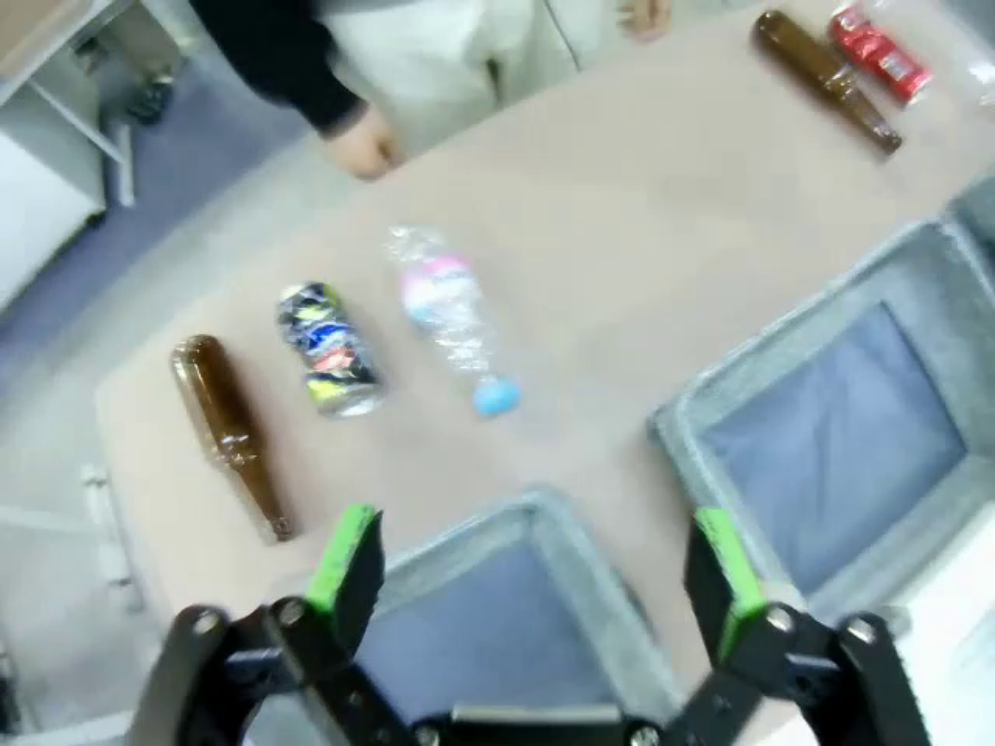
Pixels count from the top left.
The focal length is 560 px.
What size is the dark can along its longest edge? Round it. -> 0.12 metres.
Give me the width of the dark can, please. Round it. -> 0.05 metres.
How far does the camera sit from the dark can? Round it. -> 0.43 metres.
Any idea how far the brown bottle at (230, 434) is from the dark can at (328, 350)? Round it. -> 0.11 metres.
